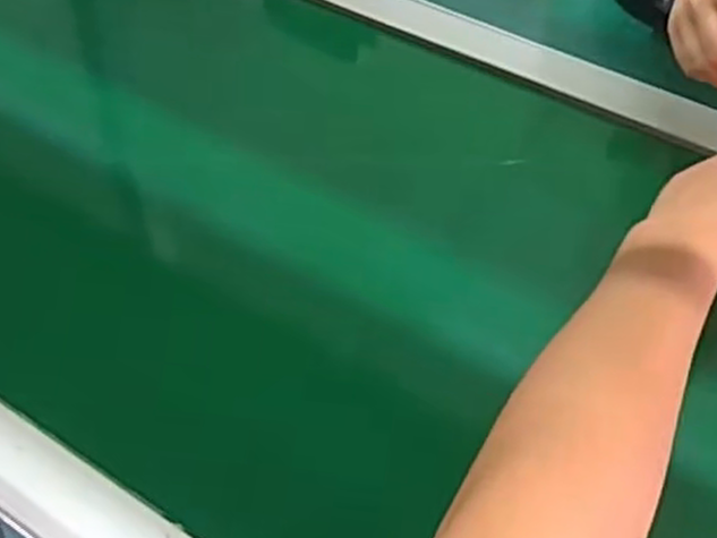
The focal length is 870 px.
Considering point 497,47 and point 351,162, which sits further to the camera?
point 351,162

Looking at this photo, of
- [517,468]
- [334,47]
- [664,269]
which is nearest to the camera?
[517,468]

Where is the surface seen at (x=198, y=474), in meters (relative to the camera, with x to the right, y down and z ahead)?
(-0.134, 0.171, 0.733)

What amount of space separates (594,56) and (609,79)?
34mm

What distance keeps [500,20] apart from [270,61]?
22.3cm

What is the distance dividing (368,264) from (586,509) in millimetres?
566

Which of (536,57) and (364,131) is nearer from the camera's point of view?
(536,57)

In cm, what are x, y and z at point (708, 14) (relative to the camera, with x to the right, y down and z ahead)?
(21.7, -15.9, 53.4)

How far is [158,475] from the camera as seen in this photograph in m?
0.706

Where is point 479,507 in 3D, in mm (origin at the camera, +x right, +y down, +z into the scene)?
(39, 76, 281)

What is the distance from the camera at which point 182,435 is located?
727mm

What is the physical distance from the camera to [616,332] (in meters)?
0.358

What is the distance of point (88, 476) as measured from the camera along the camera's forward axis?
0.436 meters

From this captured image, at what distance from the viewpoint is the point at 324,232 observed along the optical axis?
836mm

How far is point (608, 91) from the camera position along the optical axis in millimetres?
638

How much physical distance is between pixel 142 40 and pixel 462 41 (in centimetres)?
30.4

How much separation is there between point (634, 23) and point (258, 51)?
333 mm

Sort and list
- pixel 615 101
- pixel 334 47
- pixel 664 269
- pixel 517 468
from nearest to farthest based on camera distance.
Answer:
pixel 517 468 → pixel 664 269 → pixel 615 101 → pixel 334 47

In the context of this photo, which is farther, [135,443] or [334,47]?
[334,47]

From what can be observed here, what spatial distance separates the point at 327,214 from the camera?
2.743 ft

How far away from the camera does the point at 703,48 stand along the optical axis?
541mm

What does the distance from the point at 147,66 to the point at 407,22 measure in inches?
9.86

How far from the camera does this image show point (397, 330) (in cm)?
84.2
